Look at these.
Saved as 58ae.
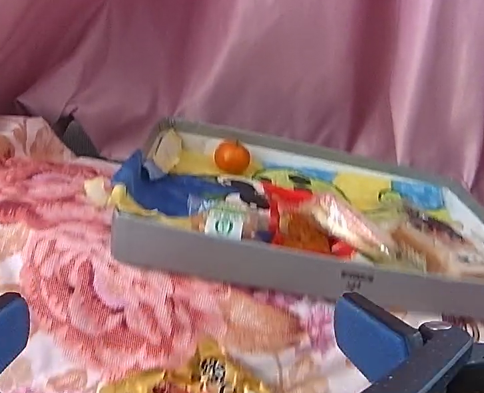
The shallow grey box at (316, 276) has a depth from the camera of 33 centimetres.
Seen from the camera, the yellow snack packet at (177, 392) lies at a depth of 30 centimetres.
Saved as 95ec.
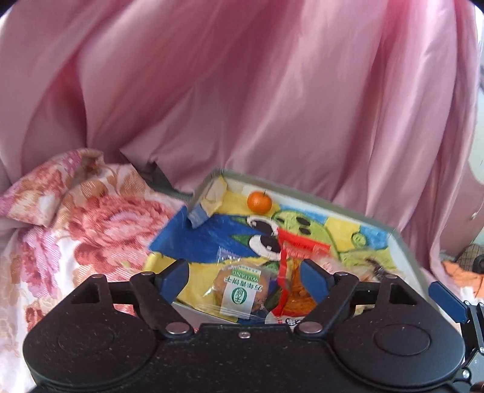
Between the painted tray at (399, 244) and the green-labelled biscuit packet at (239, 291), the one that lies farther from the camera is the painted tray.
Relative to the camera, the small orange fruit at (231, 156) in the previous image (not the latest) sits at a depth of 50 centimetres.
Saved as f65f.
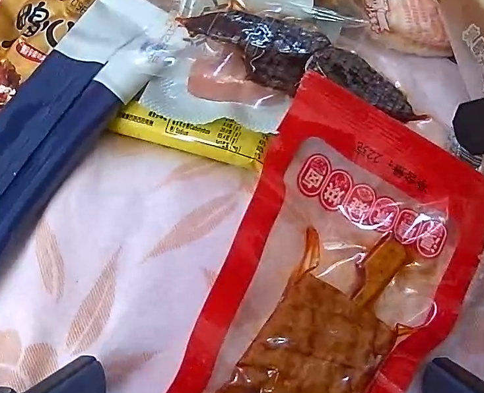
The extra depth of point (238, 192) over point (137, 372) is 3 centimetres.
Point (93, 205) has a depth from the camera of 17 centimetres.
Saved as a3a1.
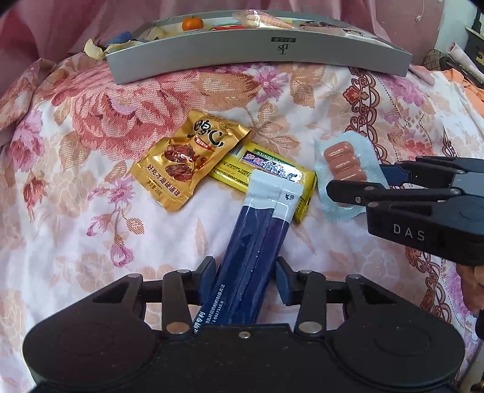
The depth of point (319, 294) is 8 centimetres.
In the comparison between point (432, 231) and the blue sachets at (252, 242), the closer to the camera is point (432, 231).
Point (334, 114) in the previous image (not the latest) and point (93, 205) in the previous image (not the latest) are 9 centimetres apart.
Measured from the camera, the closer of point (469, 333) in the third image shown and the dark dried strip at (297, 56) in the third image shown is point (469, 333) in the third image shown.
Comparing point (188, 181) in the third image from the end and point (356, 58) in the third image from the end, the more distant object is point (188, 181) in the third image from the end.
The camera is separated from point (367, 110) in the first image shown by 62 centimetres.
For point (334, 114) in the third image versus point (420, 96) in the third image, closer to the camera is point (334, 114) in the third image.
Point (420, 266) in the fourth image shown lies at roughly 16 centimetres from the camera.
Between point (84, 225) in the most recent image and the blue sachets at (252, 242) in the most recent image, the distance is 15 centimetres.
